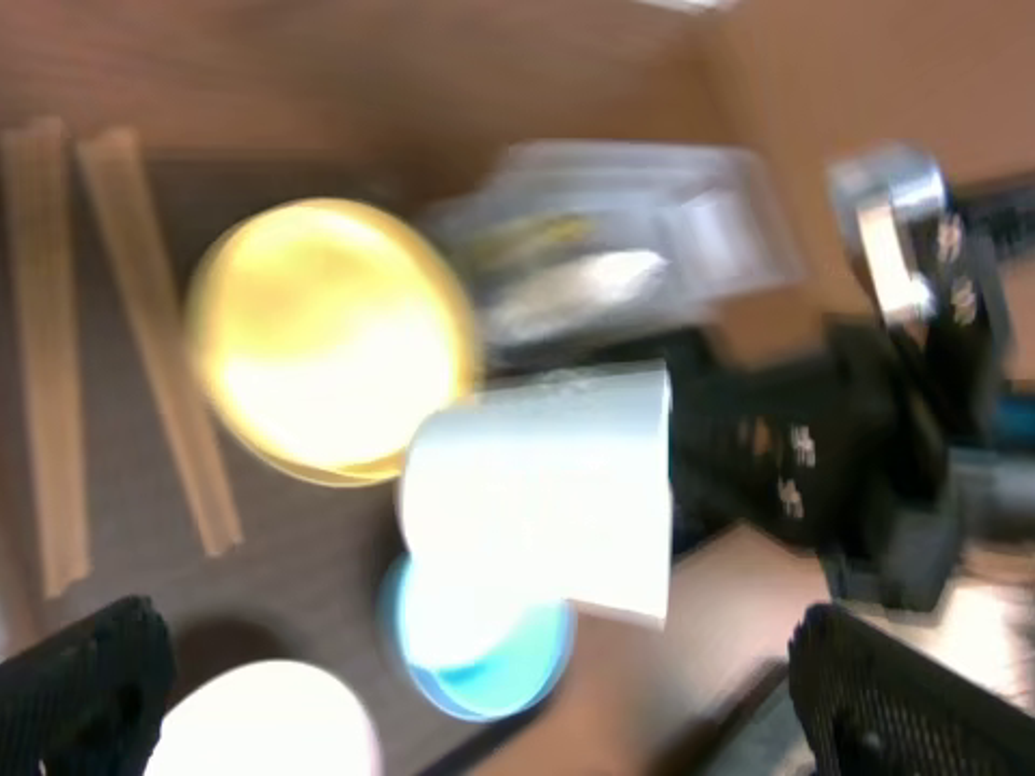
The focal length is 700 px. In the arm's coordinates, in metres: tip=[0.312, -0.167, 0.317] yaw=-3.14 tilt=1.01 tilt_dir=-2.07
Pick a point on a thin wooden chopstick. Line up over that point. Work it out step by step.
Thin wooden chopstick: at (108, 154)
Where the gripper would land: (68, 652)
Error right in the image ≈ -0.036 m (measured parallel to the ground, though from here the point appears right of the landing spot)
Error up in the image ≈ 0.274 m
Image right, in the arm's axes = (cos(yaw), sin(yaw)) = (cos(-3.14), sin(-3.14)) = (-1.000, -0.002)
Image up, in the arm's axes = (-sin(yaw), cos(yaw)) = (0.002, -1.000)
Move = error right × image right + error up × image up = -0.036 × (-1.000, -0.002) + 0.274 × (0.002, -1.000) = (0.037, -0.274) m
Target = tip + move = (0.312, -0.167) + (0.037, -0.274) = (0.349, -0.441) m
Distance to move = √(0.037² + (-0.274)²) = 0.276 m
Lined up to begin with (within 0.02 m)? 0.276 ≥ 0.02, so no
